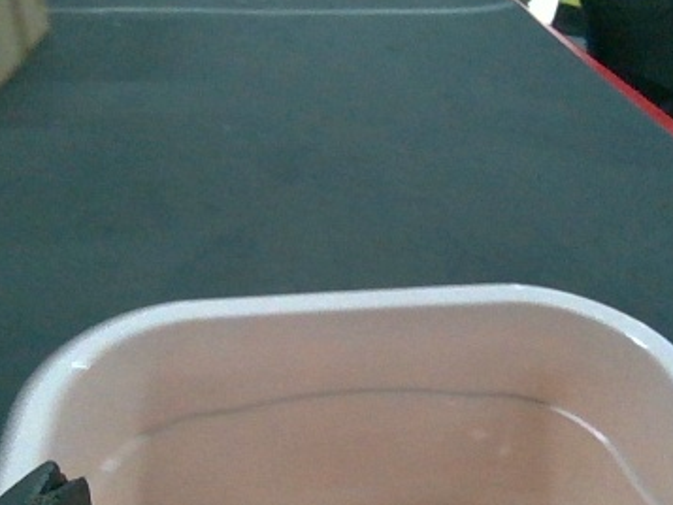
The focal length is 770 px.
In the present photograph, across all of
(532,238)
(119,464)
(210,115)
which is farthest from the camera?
(210,115)

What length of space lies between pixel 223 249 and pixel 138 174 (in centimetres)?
16.4

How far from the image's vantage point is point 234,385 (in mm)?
299

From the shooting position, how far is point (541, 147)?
0.825 metres

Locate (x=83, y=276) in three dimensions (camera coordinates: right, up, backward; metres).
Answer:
(-0.194, -0.019, -0.583)

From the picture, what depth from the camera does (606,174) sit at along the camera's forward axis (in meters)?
0.774

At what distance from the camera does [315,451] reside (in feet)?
1.041

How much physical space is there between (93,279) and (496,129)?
489 millimetres

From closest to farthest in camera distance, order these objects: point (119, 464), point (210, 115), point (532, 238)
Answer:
point (119, 464)
point (532, 238)
point (210, 115)

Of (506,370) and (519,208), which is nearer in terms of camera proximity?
(506,370)

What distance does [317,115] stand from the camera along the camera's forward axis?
0.875 metres

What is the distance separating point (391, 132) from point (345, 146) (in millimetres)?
63

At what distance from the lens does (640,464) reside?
0.279 m

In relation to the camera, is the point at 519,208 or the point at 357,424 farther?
the point at 519,208

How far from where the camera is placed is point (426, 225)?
672 mm

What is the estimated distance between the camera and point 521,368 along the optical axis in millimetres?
309

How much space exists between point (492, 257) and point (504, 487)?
1.042 ft

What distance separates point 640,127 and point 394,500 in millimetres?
688

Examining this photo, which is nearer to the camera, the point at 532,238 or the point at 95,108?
the point at 532,238

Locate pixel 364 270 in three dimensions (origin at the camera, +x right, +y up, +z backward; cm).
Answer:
(2.2, -1.5, -60.6)

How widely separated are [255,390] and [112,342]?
0.061 meters

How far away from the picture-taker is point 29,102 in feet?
2.880

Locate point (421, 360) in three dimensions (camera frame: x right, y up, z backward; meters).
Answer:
(0.034, -0.044, -0.305)
